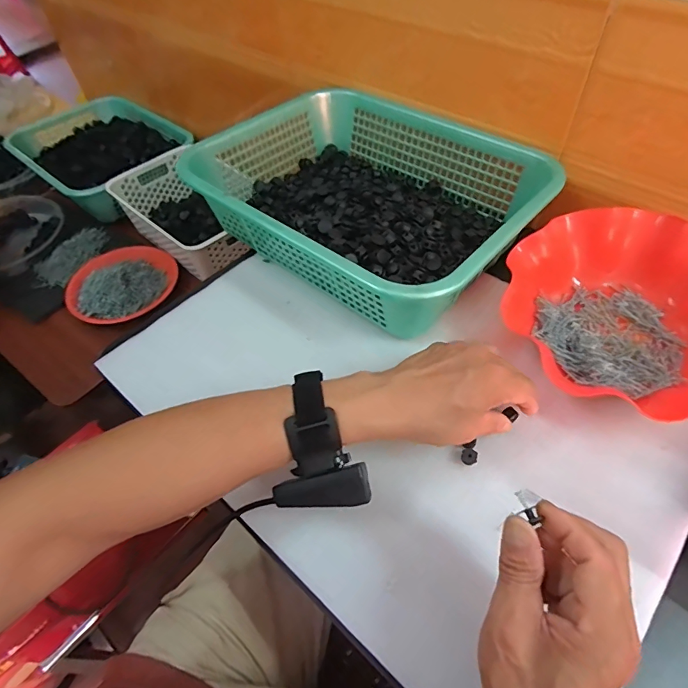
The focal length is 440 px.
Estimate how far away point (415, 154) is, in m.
0.491
